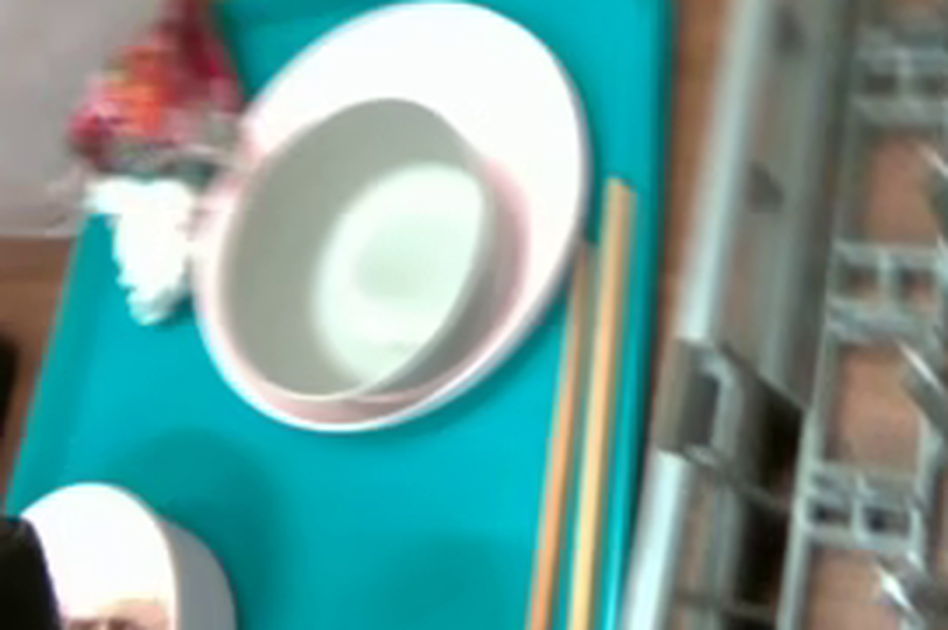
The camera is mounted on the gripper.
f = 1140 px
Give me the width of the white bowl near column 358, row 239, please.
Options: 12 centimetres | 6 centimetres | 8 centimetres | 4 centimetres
12 centimetres
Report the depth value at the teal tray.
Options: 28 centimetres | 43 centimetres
43 centimetres
